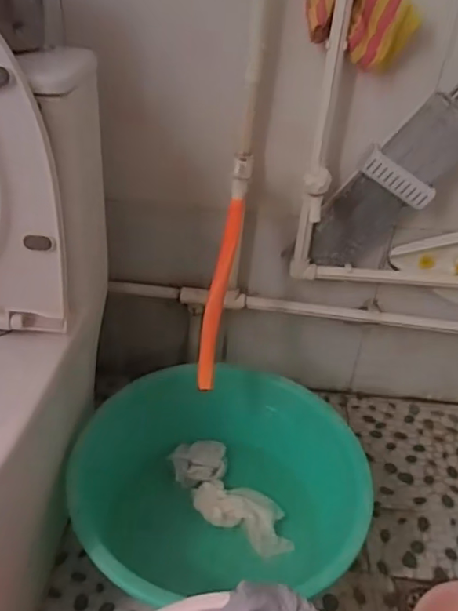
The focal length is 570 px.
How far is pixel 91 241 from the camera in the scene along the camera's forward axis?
853mm

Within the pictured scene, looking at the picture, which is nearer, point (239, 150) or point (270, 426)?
point (239, 150)

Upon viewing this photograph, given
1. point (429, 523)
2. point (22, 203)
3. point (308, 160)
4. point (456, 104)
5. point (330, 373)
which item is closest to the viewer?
point (22, 203)

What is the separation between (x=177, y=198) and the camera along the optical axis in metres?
0.991

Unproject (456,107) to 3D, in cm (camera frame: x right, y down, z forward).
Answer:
(32.3, -28.1, 82.5)

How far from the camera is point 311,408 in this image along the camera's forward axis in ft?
3.229

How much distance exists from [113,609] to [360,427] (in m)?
0.583

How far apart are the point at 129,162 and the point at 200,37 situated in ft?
0.772

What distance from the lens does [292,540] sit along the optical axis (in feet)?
3.068

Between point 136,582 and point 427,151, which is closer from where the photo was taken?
point 136,582

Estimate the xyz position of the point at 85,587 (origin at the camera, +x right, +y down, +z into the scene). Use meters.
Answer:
(-0.222, 0.439, 0.865)

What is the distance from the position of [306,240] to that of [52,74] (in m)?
0.480

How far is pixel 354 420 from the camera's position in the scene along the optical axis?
1.172 m

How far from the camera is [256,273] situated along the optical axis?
107.7 cm

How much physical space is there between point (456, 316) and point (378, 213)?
291mm

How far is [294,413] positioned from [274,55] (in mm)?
579

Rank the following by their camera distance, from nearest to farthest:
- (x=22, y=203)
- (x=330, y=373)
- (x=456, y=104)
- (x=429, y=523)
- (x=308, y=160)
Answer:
(x=22, y=203), (x=456, y=104), (x=308, y=160), (x=429, y=523), (x=330, y=373)

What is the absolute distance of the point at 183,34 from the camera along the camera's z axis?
0.852 metres

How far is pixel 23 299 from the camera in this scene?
2.451 feet

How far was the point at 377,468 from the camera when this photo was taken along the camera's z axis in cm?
108.6

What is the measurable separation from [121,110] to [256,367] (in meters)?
0.573

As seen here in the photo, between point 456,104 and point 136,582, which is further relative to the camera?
point 456,104

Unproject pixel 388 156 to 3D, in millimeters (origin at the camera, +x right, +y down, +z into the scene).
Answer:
(244, -228, 885)
